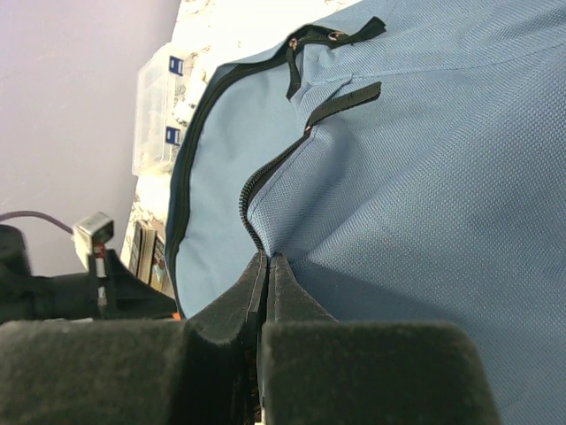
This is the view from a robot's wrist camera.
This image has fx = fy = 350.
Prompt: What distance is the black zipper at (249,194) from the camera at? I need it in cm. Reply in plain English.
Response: I'd estimate 15.4 cm.

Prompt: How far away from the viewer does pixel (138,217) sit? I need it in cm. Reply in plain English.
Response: 70.9 cm.

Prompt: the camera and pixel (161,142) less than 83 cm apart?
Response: Yes.

